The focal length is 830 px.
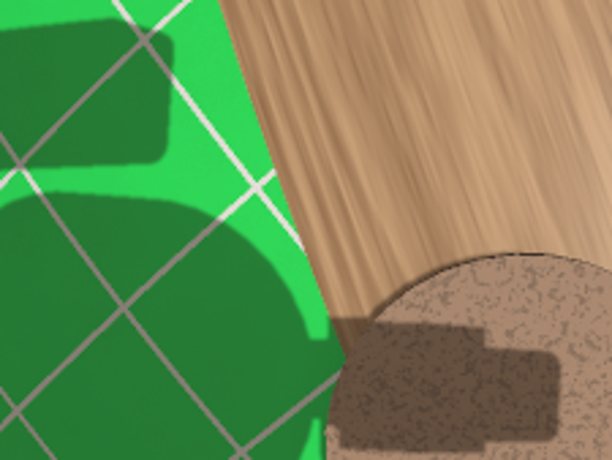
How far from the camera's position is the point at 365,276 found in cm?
18.7

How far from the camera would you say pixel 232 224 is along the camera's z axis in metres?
0.193

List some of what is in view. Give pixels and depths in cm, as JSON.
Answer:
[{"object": "coaster", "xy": [523, 439], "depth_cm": 17.9}]

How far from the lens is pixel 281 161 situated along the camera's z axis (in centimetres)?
18.9

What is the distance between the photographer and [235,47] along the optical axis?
18.9cm
